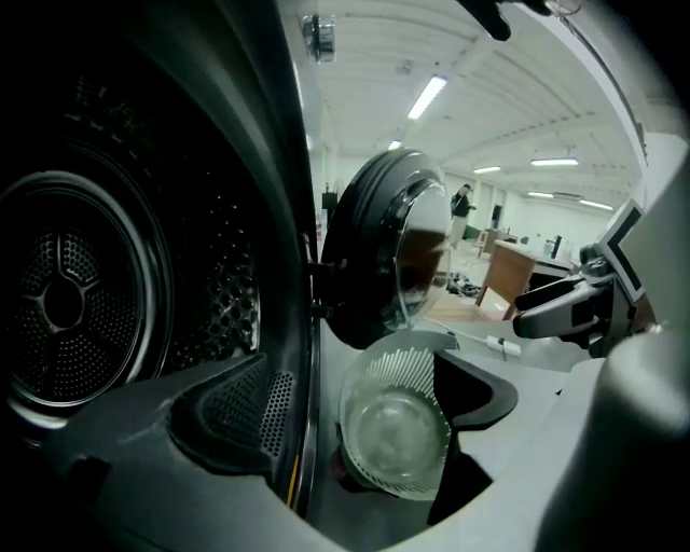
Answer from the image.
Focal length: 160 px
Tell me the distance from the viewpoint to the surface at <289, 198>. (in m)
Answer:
0.137 meters
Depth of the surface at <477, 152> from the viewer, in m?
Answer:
3.112 meters
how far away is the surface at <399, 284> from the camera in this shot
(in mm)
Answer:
240 millimeters
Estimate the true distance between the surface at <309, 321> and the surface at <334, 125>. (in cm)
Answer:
493.5 centimeters
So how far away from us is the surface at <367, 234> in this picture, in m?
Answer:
0.204 meters
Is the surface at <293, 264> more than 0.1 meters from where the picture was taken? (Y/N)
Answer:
Y
